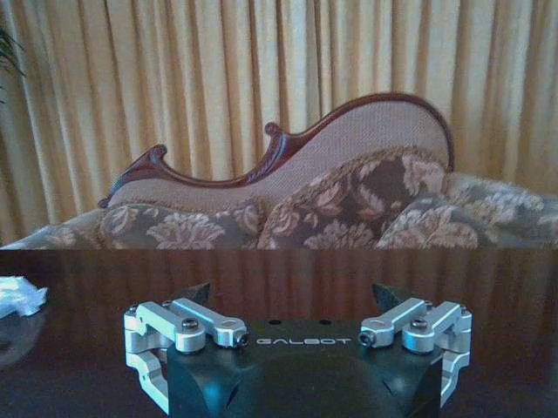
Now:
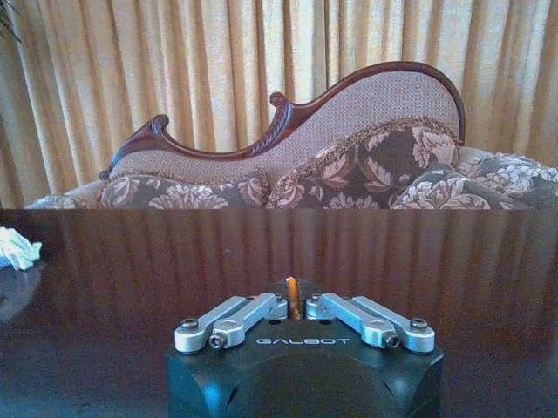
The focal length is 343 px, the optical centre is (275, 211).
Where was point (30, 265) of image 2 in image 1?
[36, 310]
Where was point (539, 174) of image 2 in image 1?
[523, 203]
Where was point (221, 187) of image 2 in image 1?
[218, 215]
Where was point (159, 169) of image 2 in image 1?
[157, 197]
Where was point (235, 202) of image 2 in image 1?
[232, 230]
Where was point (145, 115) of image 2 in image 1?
[143, 144]
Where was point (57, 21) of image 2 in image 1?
[60, 56]
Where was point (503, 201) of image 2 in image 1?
[489, 230]
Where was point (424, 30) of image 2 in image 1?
[412, 62]
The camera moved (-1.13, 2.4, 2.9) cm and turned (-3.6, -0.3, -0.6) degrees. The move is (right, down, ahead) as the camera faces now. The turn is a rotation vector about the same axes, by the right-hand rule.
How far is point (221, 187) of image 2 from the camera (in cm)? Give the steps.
In image 1: (218, 215)
Lens distortion: small
With the camera's turn undone = (218, 215) rotated by (3.6, 0.3, 0.6) degrees = (220, 193)
Parallax in y = 193 − 187 = 6 px, too small to triangulate
Depth by eye ≈ 143.7 cm
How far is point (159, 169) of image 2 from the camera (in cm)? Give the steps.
In image 1: (157, 197)
Lens distortion: small
With the camera's turn undone = (157, 197) rotated by (3.6, 0.3, 0.6) degrees = (159, 174)
Parallax in y = 174 − 169 = 5 px, too small to triangulate
Depth by eye ≈ 153.0 cm
